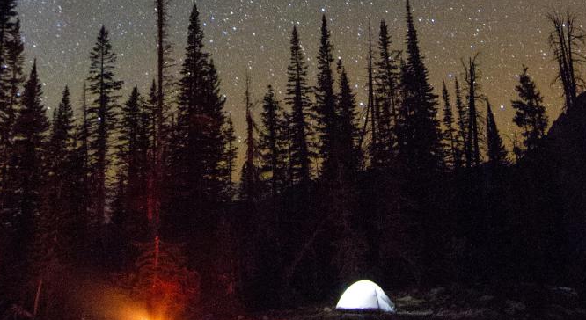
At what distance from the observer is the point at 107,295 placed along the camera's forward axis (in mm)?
31017

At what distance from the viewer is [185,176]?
107 feet

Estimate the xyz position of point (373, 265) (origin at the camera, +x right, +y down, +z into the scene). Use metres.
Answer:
(5.31, 7.06, 34.85)

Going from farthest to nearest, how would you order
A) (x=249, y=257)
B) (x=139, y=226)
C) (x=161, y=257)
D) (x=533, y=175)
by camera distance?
(x=533, y=175) → (x=249, y=257) → (x=139, y=226) → (x=161, y=257)

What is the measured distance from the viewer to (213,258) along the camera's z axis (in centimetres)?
3081

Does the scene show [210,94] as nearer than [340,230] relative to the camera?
No

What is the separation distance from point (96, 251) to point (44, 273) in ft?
31.8

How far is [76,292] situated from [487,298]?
2417 centimetres

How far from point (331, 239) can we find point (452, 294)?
13.8 meters

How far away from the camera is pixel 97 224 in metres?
40.5

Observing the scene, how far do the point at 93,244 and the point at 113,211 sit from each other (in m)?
6.86

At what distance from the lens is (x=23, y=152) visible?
102 ft

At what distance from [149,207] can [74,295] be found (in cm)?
1274

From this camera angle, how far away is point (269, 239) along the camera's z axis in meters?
38.2

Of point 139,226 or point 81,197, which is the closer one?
point 139,226

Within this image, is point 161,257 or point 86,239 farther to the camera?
point 86,239

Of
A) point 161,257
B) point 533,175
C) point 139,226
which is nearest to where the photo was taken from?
point 161,257

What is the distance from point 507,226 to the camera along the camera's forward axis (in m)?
38.7

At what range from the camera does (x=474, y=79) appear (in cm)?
3875

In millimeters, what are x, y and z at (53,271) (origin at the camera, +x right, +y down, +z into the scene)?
(-14028, 6541, 28255)

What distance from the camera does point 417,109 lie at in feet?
133

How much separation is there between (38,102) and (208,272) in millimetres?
20847

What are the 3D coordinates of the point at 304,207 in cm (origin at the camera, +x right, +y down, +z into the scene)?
(96, 411, 4450)
